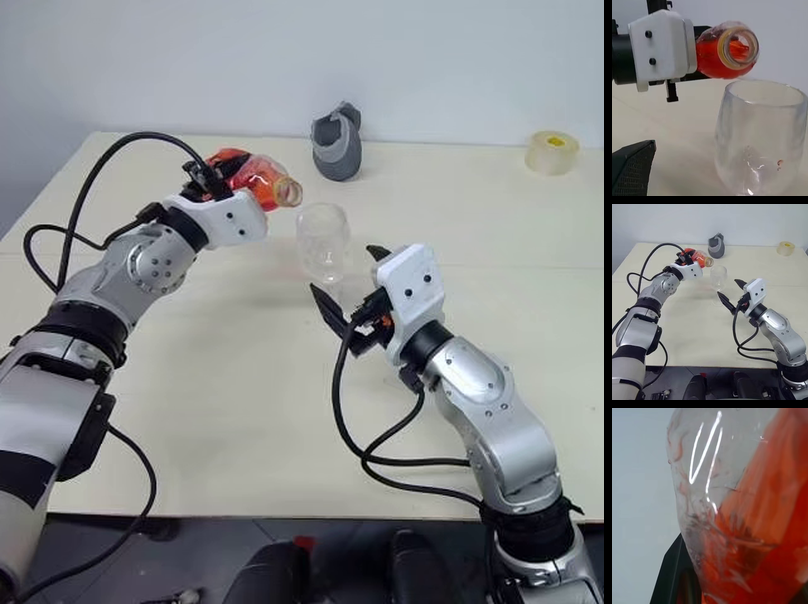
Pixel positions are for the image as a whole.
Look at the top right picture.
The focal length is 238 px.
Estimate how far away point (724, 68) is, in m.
0.193
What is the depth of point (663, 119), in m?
0.511
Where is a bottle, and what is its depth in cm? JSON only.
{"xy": [726, 50], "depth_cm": 18.5}
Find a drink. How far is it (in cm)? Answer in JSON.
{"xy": [718, 61], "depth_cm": 19.1}
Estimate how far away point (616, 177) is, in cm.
6.6
